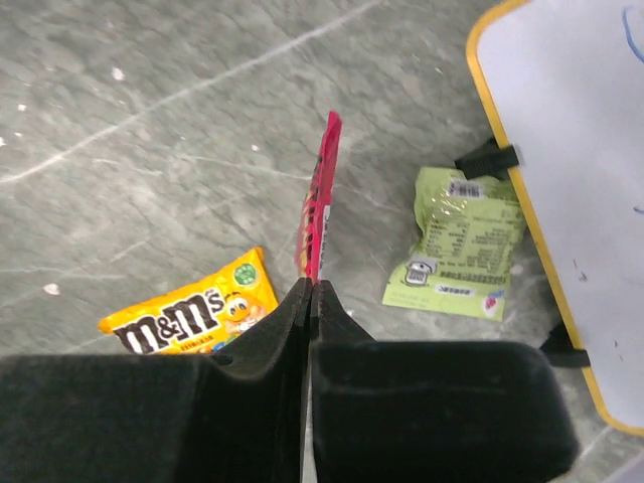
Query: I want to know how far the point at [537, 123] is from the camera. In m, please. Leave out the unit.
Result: 0.220
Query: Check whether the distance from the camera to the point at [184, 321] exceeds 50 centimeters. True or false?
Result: false
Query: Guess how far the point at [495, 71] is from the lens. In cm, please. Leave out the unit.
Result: 21.9
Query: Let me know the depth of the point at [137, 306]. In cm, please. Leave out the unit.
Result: 27.2
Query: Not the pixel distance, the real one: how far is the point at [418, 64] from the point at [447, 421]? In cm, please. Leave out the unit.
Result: 25.2
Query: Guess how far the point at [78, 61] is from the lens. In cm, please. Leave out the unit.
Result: 24.9
